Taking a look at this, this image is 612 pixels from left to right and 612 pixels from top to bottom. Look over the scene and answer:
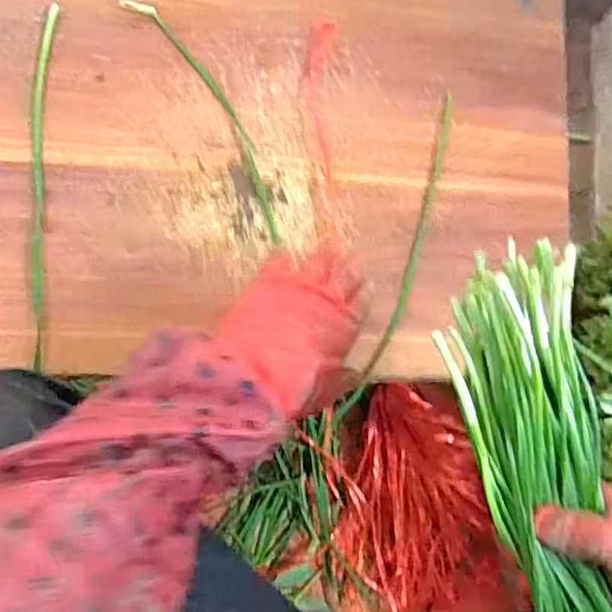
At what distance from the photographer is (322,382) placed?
1.214ft

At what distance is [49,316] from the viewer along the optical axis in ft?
1.452

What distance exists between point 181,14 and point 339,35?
135 mm

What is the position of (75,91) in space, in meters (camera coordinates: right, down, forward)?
(-0.186, -0.169, 0.477)

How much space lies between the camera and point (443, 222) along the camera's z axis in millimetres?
528

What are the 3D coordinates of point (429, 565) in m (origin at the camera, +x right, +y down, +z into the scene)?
(0.159, 0.336, 0.724)

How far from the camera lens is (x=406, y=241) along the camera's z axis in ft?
1.694

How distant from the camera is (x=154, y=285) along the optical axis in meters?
0.469

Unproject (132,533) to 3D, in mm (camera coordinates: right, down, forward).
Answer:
(-74, 97, 235)

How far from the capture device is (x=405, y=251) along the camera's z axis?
0.514m

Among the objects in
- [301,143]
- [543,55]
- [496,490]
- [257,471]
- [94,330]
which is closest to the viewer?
[496,490]

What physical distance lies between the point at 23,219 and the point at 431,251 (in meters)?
0.338

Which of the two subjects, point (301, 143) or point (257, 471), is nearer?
point (301, 143)

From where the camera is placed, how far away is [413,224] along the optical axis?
520 mm

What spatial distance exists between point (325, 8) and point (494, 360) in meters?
0.359

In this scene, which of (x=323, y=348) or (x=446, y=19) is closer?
(x=323, y=348)

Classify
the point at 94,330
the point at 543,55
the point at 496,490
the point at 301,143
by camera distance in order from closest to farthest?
the point at 496,490 → the point at 94,330 → the point at 301,143 → the point at 543,55

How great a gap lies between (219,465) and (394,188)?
319 millimetres

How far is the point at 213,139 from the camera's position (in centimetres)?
49.6

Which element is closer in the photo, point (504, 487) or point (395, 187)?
point (504, 487)

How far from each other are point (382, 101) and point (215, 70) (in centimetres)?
14.7

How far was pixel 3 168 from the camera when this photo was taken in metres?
0.456

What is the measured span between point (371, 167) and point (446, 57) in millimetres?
124
